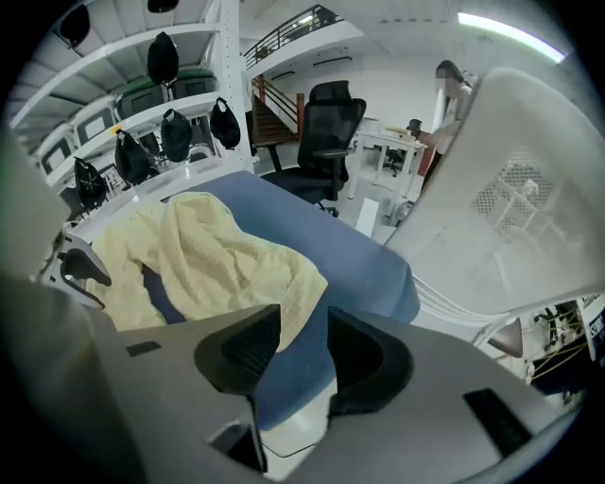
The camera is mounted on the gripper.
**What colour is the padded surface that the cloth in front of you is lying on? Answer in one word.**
Blue

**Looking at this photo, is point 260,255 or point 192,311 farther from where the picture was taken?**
It's point 260,255.

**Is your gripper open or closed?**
Your gripper is open, with a gap between its two fingers.

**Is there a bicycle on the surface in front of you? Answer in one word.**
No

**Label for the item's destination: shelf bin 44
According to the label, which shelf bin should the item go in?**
The item should go in shelf bin 44.

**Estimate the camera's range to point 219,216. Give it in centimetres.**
Estimated at 20.5 cm.

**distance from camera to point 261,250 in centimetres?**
The depth is 17.5 cm.

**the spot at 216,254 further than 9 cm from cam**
Yep

